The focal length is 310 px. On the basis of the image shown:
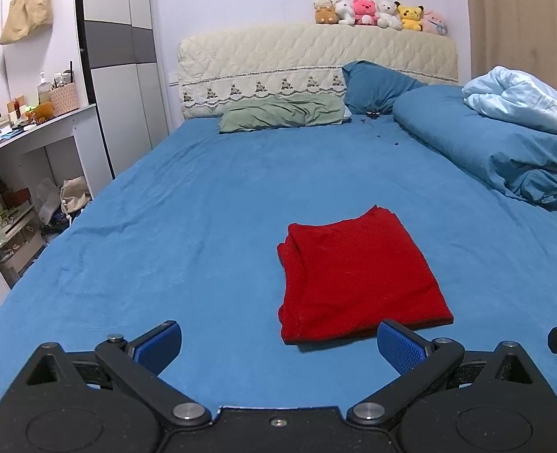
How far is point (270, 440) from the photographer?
0.049 meters

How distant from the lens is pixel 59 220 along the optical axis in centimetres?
104.6

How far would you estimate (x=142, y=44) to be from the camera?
1.473 meters

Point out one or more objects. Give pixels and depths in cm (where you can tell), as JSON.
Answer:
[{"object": "red garment", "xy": [358, 275], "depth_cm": 44.6}, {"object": "blue bed sheet", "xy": [185, 231], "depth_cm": 61.7}, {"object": "rolled blue duvet", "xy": [504, 149], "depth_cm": 62.1}, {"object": "pale blue blanket", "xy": [524, 100]}]

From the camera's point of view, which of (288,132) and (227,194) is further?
(288,132)

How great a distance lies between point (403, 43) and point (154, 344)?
1.965 m

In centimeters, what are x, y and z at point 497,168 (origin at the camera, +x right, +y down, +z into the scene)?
(58.0, -16.8, 64.4)

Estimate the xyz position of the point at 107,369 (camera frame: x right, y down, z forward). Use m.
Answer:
(-0.052, 0.042, 0.073)

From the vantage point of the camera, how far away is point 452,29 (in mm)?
1374

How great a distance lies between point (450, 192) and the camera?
68.5cm

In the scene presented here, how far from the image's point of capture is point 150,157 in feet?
3.690

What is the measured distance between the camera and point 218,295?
1.446 ft

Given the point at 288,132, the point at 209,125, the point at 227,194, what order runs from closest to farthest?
1. the point at 227,194
2. the point at 288,132
3. the point at 209,125

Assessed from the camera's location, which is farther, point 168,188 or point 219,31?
point 219,31

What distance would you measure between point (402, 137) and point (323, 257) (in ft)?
2.921

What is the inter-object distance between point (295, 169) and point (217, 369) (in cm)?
66.6

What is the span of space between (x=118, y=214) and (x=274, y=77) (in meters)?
1.329

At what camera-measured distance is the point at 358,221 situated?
0.565 meters
